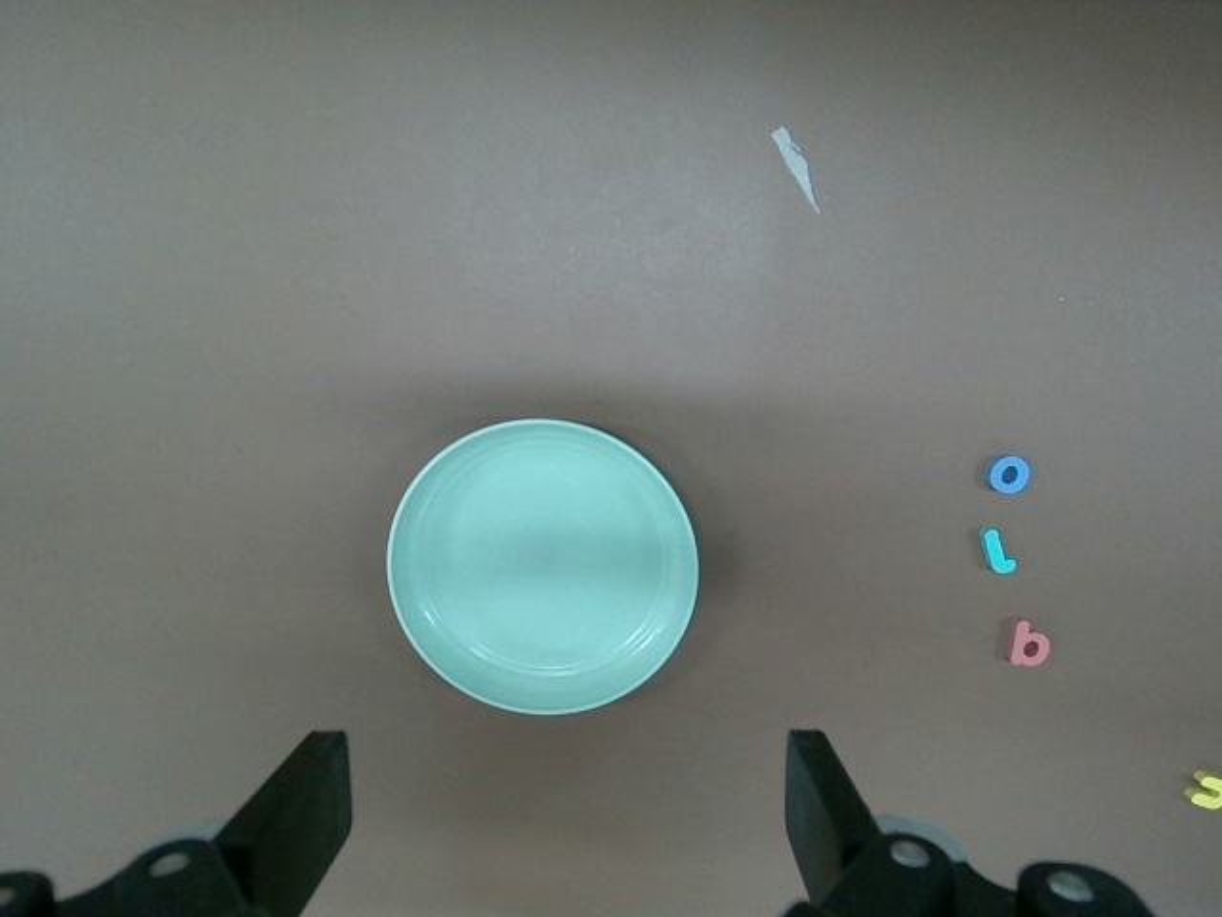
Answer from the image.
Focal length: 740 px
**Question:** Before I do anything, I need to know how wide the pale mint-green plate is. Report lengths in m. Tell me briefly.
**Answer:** The width of the pale mint-green plate is 0.199 meters.

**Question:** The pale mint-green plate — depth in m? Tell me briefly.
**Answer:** The estimated depth of the pale mint-green plate from the camera is 0.493 meters.

